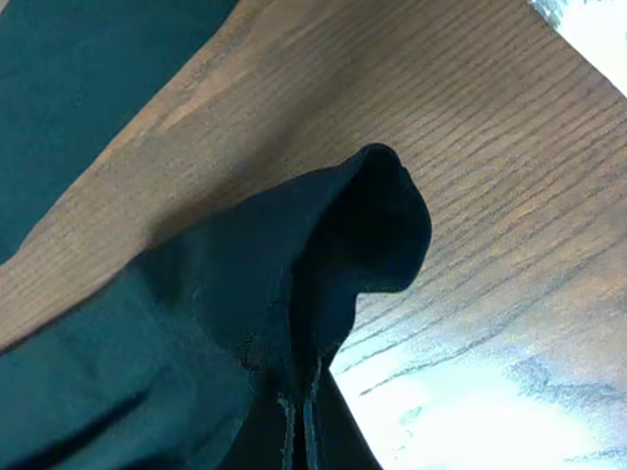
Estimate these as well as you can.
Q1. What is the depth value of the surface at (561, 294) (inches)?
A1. The camera is 8.3 inches from the surface at (561, 294).

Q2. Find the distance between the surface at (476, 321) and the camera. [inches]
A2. Somewhere near 8.7 inches.

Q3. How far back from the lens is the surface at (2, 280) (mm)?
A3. The camera is 271 millimeters from the surface at (2, 280).

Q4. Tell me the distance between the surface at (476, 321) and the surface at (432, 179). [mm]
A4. Close to 68 millimeters.

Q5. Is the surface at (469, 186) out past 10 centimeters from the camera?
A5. yes

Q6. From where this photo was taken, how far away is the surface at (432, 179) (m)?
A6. The depth is 0.218 meters.

